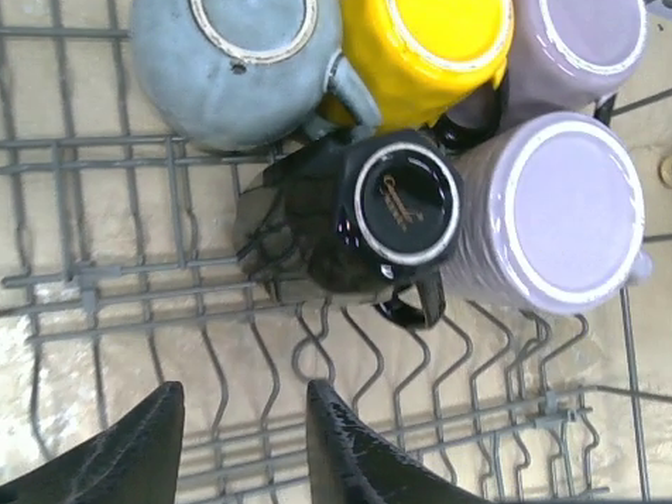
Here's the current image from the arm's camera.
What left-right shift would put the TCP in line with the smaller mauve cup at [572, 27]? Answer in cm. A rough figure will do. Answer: 16cm to the right, approximately.
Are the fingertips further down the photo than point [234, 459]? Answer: No.
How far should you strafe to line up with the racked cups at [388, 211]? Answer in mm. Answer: Looks like 53mm to the right.
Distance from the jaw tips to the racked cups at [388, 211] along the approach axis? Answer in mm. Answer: About 87mm along the axis.
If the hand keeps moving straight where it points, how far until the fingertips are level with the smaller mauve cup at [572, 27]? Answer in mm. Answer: 204mm forward.
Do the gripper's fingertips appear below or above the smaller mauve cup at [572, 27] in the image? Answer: The gripper's fingertips appear below the smaller mauve cup at [572, 27] in the image.
